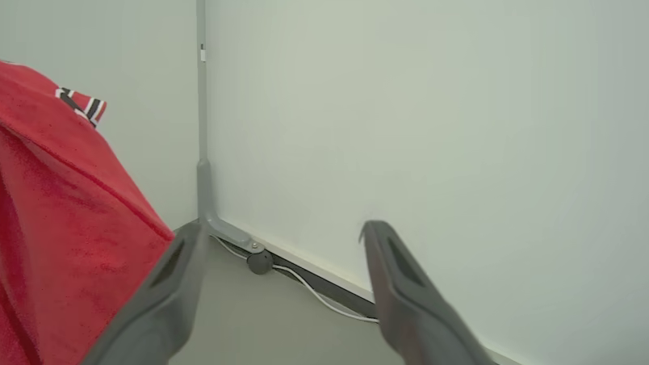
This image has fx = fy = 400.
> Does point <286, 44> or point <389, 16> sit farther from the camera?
Point <286, 44>.
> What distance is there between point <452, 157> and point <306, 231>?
31.1 cm.
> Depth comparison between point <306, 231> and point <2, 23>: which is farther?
Point <306, 231>.
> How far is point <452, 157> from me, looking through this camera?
60.7 cm.
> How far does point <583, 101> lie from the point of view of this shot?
51.1 cm.
